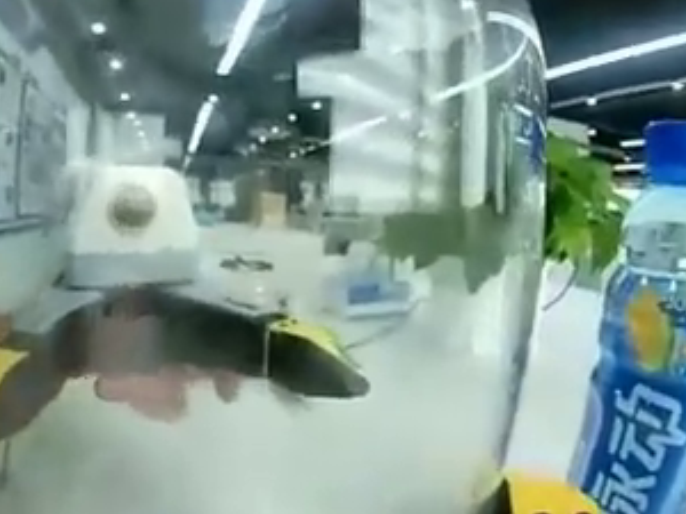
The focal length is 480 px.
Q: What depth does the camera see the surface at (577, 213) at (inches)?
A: I'd say 19.9 in.
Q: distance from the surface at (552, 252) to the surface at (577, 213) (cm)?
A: They're about 5.3 cm apart.
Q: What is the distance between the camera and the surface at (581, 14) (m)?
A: About 3.133 m.
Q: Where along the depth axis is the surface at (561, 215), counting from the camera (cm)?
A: Its depth is about 50.6 cm.
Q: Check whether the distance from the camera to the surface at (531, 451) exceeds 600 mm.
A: nope
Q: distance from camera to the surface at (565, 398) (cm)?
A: Around 47.7 cm.
